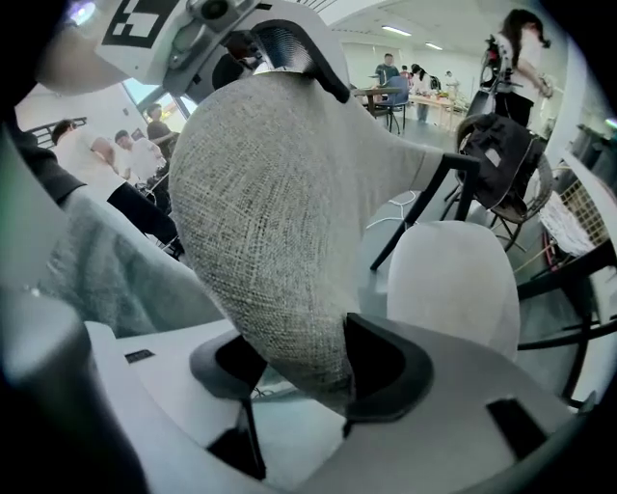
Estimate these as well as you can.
between the surface at (441,203) and the surface at (412,130) which is further from camera
A. the surface at (412,130)
B. the surface at (441,203)
=> A
How far does the surface at (371,223) lie from the point of view of this shot?
A. 31 centimetres
B. 92 centimetres
C. 53 centimetres
D. 159 centimetres
=> B
camera to the surface at (386,241) distance pls
A. 46 centimetres
B. 82 centimetres
=> B
